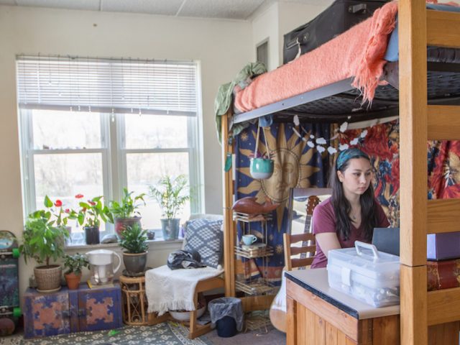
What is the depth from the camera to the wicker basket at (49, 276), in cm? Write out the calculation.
Edge pixels: (34, 277), (61, 277)
Physical size across the line of sight ≈ 22.2 cm
Size in pixels = 61 − 34 = 27 px
Focal length ≈ 440 px
Depth = focal length × physical size ÷ size in pixels = 440 × 22.2 ÷ 27 = 361.8 cm
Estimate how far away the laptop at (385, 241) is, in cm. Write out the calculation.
Edge pixels: (390, 227), (390, 254)
Physical size across the line of sight ≈ 10.3 cm
Size in pixels = 254 − 227 = 27 px
Depth = focal length × physical size ÷ size in pixels = 440 × 10.3 ÷ 27 = 167.9 cm
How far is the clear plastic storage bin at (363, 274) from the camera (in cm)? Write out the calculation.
Edge pixels: (326, 270), (399, 270)
Physical size across the line of sight ≈ 24.8 cm
Size in pixels = 399 − 326 = 73 px
Depth = focal length × physical size ÷ size in pixels = 440 × 24.8 ÷ 73 = 149.5 cm
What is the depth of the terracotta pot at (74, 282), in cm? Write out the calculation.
Edge pixels: (72, 272), (72, 289)
Physical size across the line of sight ≈ 14.6 cm
Size in pixels = 289 − 272 = 17 px
Depth = focal length × physical size ÷ size in pixels = 440 × 14.6 ÷ 17 = 377.9 cm
